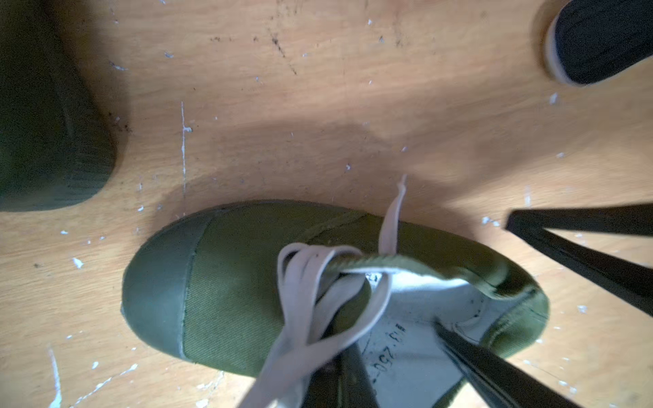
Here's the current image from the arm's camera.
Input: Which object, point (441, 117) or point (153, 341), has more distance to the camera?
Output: I think point (441, 117).
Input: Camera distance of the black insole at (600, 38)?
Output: Roughly 0.176 m.
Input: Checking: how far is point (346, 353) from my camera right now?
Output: 0.077 m.
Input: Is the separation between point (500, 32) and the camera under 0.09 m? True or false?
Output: false
